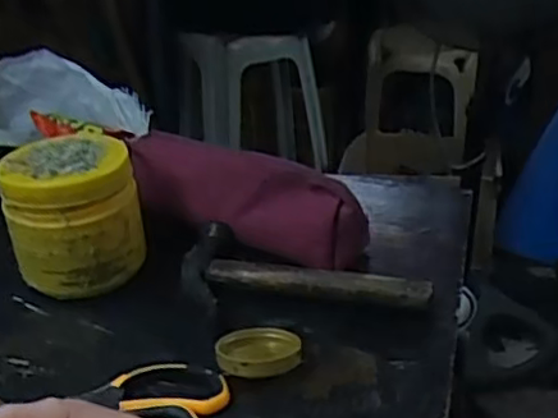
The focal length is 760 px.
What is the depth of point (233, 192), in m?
0.60
